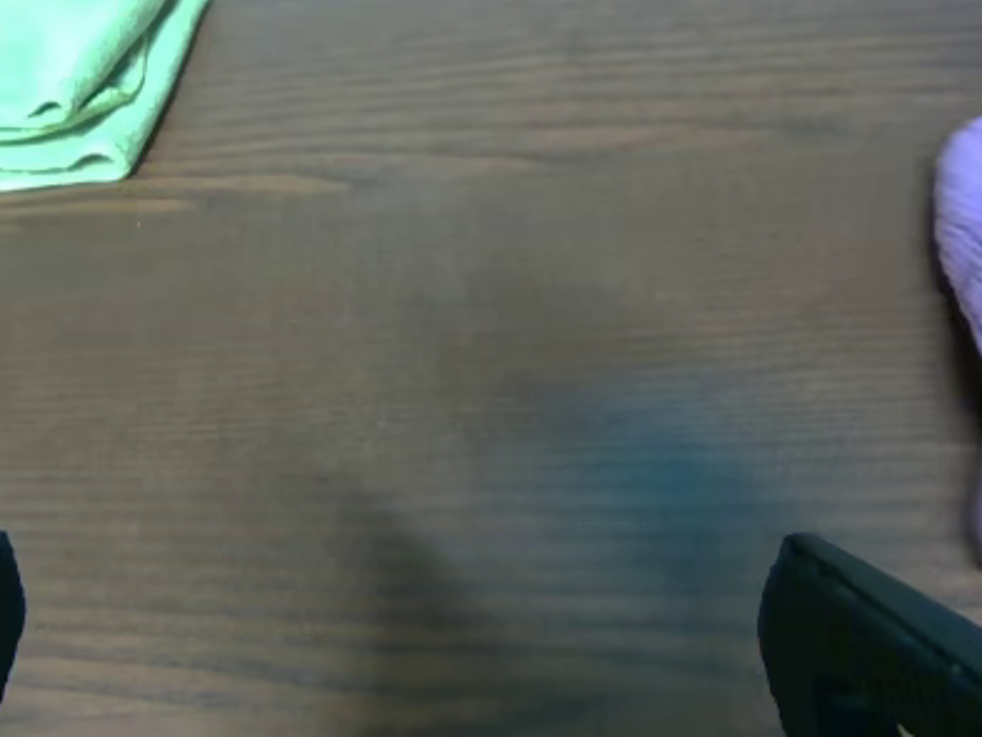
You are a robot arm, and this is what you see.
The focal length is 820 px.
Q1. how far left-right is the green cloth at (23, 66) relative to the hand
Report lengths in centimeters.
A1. left: 15.8

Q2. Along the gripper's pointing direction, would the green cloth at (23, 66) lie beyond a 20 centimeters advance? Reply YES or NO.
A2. YES

